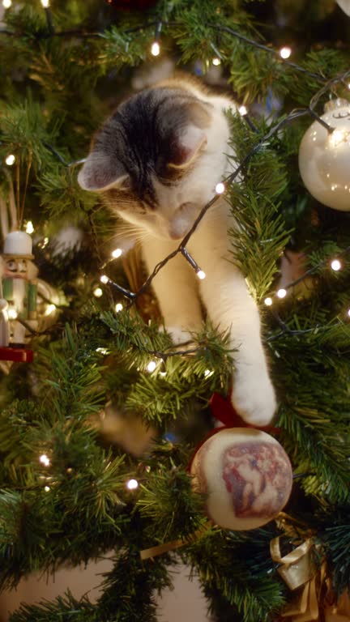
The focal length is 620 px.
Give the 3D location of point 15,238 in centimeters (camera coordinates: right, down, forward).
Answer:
(-16, -7, 63)

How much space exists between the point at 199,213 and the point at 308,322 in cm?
18

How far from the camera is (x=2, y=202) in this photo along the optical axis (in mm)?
715

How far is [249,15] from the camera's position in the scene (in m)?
0.76

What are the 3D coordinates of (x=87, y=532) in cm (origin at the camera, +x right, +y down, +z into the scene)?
(-8, 21, 58)

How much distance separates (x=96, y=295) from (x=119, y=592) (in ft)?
0.97

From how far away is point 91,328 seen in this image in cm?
58

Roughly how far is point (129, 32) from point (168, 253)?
25 cm

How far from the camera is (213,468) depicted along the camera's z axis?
20.5 inches

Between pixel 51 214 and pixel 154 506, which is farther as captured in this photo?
pixel 51 214

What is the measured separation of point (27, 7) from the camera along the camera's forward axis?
714 millimetres

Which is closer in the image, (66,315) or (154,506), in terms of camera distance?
(154,506)

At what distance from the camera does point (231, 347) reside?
1.84ft

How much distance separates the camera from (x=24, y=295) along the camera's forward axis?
0.64 metres

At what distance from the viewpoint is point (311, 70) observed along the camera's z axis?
69 cm

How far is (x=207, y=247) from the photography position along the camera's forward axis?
0.62 metres

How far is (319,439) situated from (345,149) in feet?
0.93

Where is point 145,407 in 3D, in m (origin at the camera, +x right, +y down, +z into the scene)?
(-0.03, 0.10, 0.63)

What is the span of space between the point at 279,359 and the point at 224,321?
10 centimetres

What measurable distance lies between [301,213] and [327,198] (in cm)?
11

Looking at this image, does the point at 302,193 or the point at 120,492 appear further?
the point at 302,193
